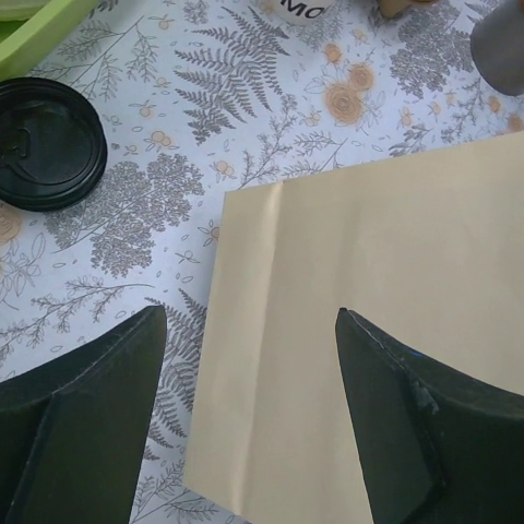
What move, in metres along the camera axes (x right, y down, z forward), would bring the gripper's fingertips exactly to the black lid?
(-0.159, -0.109, 0.155)
